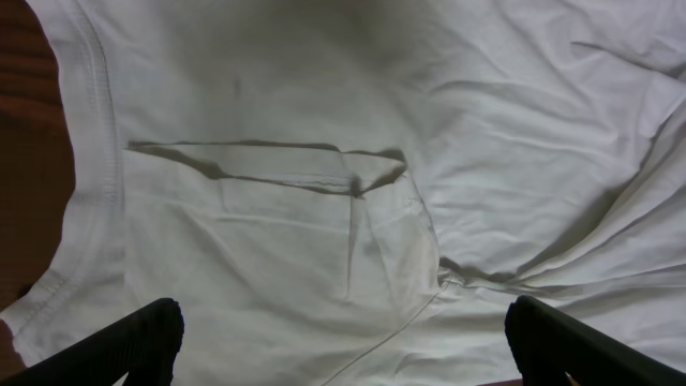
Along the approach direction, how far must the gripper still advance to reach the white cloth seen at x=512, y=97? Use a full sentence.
The along-axis distance from the fingertips to the white cloth seen at x=512, y=97 works out to 15.6 cm.
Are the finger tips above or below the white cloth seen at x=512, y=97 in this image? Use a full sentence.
In the image, the finger tips are below the white cloth seen at x=512, y=97.
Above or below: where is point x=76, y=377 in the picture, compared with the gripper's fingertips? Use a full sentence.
In the picture, point x=76, y=377 is below the gripper's fingertips.
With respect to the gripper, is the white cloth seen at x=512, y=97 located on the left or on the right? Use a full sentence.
To center on the white cloth seen at x=512, y=97, the arm must translate right.
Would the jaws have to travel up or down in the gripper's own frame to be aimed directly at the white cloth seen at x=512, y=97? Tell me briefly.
Move up.
